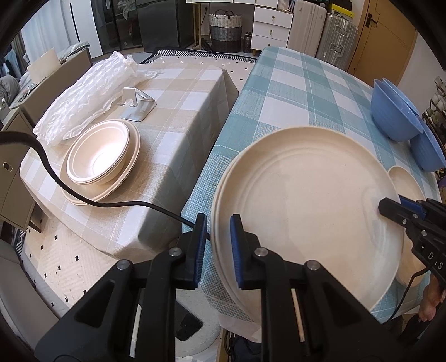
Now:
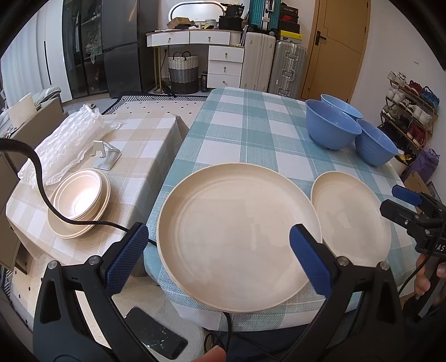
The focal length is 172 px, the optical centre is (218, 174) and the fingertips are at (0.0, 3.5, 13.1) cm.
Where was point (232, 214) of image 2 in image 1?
[311, 198]
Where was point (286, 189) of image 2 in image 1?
[371, 172]
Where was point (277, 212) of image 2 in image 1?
[361, 200]
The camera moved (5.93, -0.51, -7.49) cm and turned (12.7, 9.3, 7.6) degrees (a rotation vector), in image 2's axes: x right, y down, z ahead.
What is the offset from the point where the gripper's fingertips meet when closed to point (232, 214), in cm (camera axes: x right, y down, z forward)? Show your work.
Same point in image 1: (311, 198)
Lens distortion: too large to triangulate
Depth ≈ 26.2 cm
Right of the camera ≈ 2.2 cm
Down from the camera ≈ 6.3 cm
From the fingertips = (right, down, depth) - fingertips = (2.2, 6.3, 26.2) - (0.0, 3.5, 13.1) = (2.2, 2.8, 13.1) cm
Between the fingers? no
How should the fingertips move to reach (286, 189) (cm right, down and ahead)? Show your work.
Same point in image 1: (371, 172)
Lens distortion: too large to triangulate
Depth ≈ 27.7 cm
Right of the camera ≈ 11.6 cm
Down from the camera ≈ 2.7 cm
From the fingertips = (right, down, depth) - fingertips = (11.6, 2.7, 27.7) - (0.0, 3.5, 13.1) = (11.6, -0.8, 14.6) cm
Between the fingers? no
